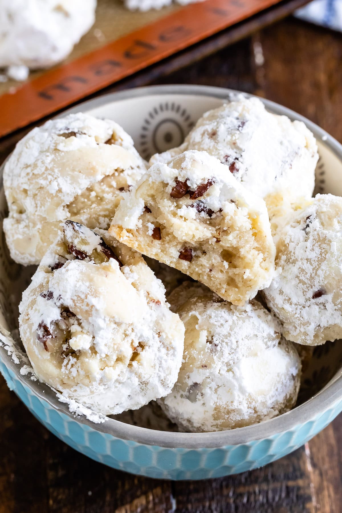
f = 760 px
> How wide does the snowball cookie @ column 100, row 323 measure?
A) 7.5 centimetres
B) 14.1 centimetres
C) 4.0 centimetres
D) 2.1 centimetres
C
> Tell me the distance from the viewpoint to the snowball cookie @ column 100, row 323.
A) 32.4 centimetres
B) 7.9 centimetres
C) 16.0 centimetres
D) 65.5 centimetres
C
